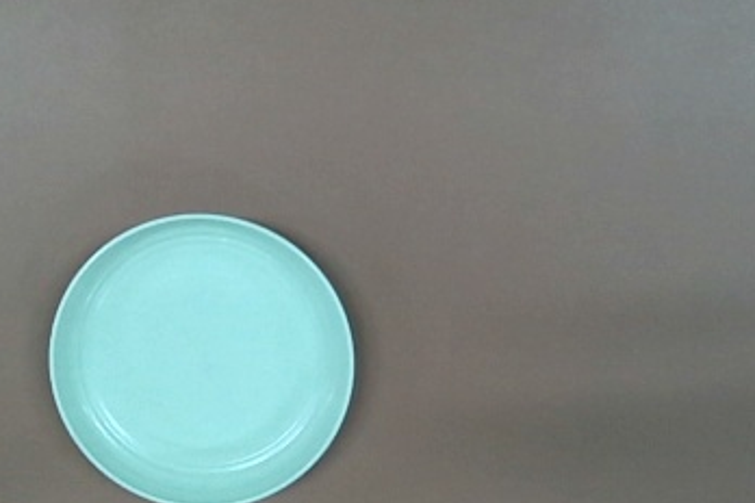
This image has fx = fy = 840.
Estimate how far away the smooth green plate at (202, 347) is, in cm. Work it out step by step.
Real size ≈ 19.7 cm
Edge pixels: (50, 362), (352, 362)
Apparent size = 352 − 50 = 302 px
Depth = focal length × real size ÷ apparent size = 840 × 19.7 ÷ 302 = 54.8 cm
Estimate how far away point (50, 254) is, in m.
0.563
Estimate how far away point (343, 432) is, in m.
0.574
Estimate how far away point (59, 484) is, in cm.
58.8
